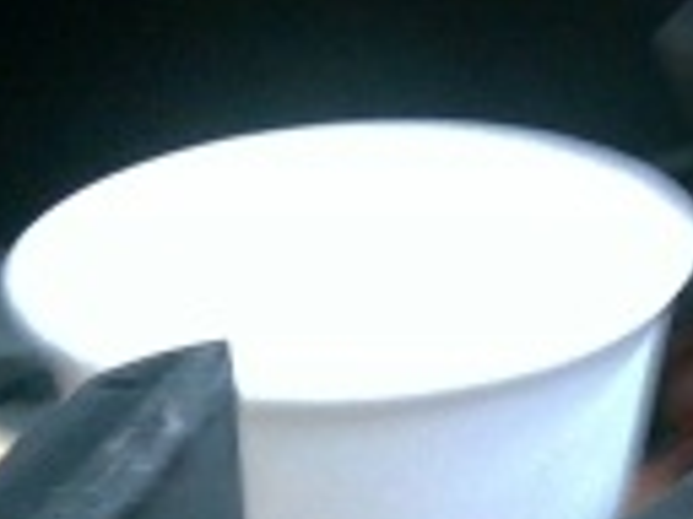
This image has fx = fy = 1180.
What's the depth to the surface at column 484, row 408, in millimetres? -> 138
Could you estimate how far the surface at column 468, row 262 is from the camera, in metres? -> 0.182
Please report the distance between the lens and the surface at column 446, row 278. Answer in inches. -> 7.1
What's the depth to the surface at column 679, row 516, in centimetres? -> 15.1
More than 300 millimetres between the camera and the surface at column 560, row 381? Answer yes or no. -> No.
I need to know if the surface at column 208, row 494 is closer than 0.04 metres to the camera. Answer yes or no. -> No.
